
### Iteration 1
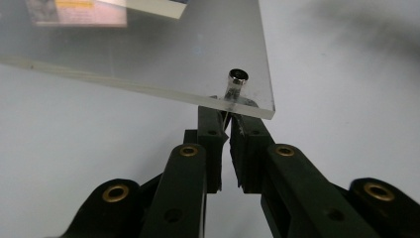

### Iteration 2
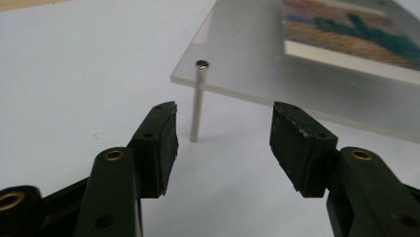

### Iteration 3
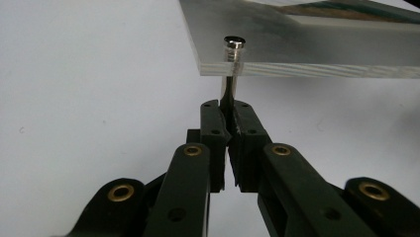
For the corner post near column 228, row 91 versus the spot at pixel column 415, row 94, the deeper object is the spot at pixel column 415, row 94.
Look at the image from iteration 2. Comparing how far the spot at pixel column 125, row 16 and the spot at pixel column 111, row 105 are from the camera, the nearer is the spot at pixel column 111, row 105.
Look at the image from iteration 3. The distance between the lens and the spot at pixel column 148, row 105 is 19.6cm.
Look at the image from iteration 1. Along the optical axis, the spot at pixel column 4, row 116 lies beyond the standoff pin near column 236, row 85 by 4.3cm.
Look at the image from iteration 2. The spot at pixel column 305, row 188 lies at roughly 8.2cm from the camera.
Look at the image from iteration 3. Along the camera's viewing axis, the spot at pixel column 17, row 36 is 22.1cm out.
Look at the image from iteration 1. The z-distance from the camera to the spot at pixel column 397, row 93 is 21.4cm.
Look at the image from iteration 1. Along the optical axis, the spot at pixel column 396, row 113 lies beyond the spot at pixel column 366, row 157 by 3.2cm.
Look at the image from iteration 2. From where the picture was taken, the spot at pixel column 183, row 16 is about 26.8cm away.
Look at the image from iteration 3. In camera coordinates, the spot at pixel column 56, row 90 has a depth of 19.2cm.
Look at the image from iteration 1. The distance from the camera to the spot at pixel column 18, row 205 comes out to 11.1cm.
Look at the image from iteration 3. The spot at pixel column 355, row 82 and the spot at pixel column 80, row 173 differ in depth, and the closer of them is the spot at pixel column 80, row 173.
